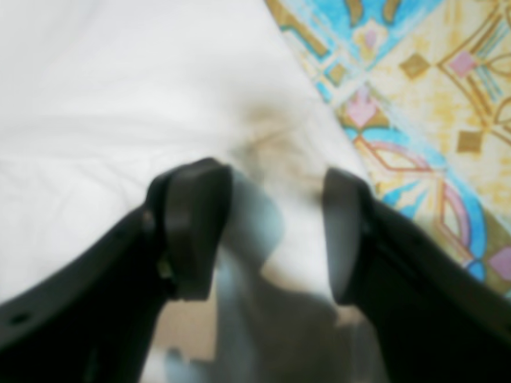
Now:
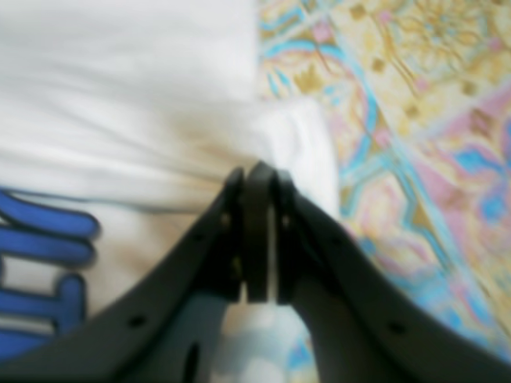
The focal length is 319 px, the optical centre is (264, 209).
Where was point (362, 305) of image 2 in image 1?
on the gripper
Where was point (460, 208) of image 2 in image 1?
out of view
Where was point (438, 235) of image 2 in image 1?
out of view
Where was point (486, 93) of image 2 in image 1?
out of view
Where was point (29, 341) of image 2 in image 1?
out of view
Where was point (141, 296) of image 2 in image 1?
on the gripper
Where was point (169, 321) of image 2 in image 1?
on the gripper
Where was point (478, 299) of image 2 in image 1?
out of view
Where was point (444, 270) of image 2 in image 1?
out of view
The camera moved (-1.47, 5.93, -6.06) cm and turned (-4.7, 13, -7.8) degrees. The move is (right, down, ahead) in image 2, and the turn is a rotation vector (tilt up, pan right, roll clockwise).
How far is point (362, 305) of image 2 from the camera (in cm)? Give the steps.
Match in image 1: it moves with the camera, so can't triangulate
Depth ~ 6.3 cm
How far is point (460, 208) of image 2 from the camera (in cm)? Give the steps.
Match in image 1: out of view, so can't triangulate
Depth ~ 18.4 cm
